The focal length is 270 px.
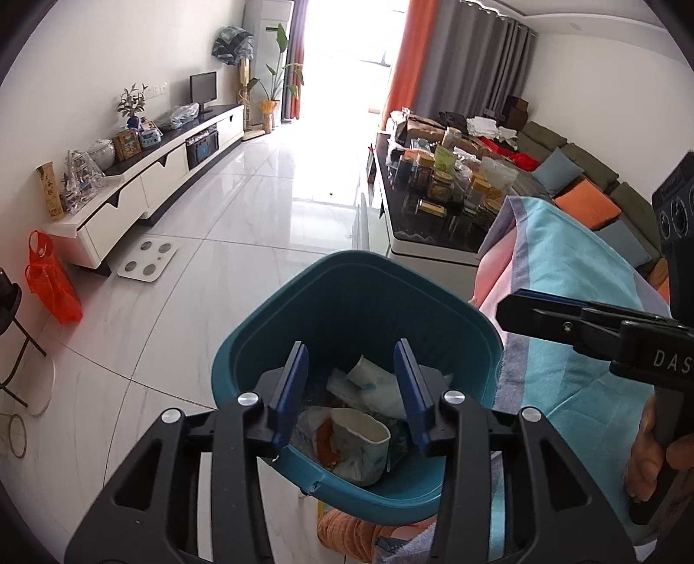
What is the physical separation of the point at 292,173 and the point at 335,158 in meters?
0.512

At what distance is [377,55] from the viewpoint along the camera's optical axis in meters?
2.470

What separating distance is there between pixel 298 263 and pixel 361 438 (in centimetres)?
102.8

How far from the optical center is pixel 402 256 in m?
0.765

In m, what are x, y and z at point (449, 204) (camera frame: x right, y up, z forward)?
(0.362, 0.278, 0.922)

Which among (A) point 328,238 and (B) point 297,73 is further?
(B) point 297,73

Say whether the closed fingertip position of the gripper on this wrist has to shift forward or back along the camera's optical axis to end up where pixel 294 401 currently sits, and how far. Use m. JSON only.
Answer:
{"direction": "back", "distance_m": 0.046}

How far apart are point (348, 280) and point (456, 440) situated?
0.613 feet

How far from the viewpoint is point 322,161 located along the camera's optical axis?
82.13 inches

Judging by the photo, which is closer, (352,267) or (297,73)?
(352,267)

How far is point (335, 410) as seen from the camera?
0.242 m

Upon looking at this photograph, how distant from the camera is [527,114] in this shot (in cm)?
227.5

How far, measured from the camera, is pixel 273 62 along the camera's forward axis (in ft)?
6.807

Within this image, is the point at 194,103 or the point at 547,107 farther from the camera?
the point at 547,107

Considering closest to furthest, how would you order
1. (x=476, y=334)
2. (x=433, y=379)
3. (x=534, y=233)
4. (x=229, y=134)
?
1. (x=433, y=379)
2. (x=476, y=334)
3. (x=534, y=233)
4. (x=229, y=134)

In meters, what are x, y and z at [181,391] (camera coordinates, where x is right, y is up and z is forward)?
(-0.536, -0.354, 0.662)

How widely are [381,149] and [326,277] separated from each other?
1.391m

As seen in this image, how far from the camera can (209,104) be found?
1.848 meters

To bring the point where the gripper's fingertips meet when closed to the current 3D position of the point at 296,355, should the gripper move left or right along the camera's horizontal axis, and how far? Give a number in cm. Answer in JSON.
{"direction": "left", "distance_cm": 2.2}

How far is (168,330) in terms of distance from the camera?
0.797 metres

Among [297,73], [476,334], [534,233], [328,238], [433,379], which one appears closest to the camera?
[433,379]

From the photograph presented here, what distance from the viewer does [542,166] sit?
64.97 inches

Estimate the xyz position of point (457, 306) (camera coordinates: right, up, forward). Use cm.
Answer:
(9.7, -2.4, 23.1)

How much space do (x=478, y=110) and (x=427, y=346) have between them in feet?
12.007

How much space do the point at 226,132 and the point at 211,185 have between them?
66.6 cm

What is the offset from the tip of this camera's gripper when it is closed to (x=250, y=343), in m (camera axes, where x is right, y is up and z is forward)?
(-0.069, -0.009, 0.039)

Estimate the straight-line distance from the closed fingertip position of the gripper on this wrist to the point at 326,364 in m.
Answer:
0.144
